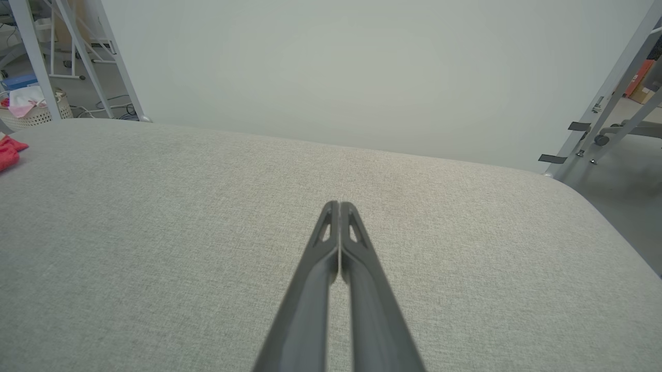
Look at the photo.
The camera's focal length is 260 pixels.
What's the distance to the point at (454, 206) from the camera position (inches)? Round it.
~13 inches.
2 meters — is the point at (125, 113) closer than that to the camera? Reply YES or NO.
YES.
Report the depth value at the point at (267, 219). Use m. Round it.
~0.29 meters.
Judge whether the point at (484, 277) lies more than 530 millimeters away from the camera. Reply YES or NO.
NO.
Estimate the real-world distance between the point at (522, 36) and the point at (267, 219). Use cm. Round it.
~60 centimeters.
